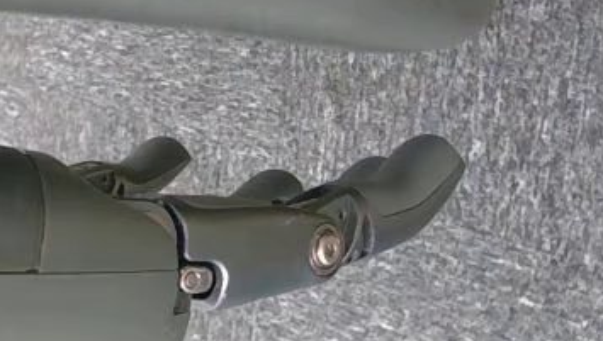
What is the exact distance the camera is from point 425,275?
29.46 inches

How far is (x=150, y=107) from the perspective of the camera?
0.944m

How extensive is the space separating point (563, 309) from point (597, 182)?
4.76 inches

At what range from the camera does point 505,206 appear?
67.9 centimetres

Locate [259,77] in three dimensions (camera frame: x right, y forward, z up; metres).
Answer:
(-0.049, 0.823, 0.107)

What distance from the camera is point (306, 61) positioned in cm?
78.2

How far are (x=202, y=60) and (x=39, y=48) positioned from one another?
1.148 feet

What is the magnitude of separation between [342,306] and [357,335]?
3.4 cm

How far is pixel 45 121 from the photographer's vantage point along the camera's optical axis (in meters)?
1.103

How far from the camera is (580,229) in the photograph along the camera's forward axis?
2.109ft

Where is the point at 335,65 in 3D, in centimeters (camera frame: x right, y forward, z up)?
(3.4, 75.8, 11.0)

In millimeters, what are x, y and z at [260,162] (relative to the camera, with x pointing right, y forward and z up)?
(-48, 848, 11)

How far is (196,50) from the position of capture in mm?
874

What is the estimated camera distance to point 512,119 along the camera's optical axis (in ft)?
2.151

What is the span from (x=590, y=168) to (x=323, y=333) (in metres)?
0.360

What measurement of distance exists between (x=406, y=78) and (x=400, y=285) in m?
0.214

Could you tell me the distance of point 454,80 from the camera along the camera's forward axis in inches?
26.84
